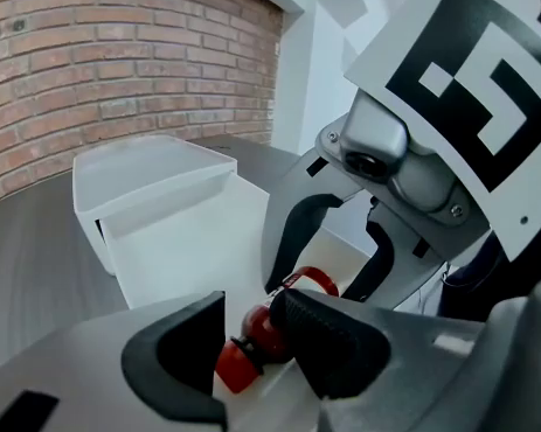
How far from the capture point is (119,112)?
38.0 centimetres

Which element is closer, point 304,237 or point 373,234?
point 373,234

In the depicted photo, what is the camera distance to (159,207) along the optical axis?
0.184 meters

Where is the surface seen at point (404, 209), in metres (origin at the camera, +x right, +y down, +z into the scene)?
(0.083, -0.003, 0.096)

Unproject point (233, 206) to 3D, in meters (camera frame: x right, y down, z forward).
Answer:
(-0.054, -0.014, 0.250)

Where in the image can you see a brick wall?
(60, 65)

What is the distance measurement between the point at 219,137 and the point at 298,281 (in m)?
0.744

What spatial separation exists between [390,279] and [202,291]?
159mm

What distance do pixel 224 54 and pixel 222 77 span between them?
0.337 feet

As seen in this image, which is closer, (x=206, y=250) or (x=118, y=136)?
(x=206, y=250)

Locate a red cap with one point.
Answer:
[235, 364]

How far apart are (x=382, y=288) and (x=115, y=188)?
10.56 inches

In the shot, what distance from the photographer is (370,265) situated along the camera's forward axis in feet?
0.394

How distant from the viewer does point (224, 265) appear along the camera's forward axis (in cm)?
18.9

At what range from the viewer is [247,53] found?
0.614 m

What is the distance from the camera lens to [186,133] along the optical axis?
605 millimetres

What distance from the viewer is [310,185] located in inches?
4.67

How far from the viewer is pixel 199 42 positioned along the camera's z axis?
17.40 inches

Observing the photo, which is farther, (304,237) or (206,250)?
(206,250)
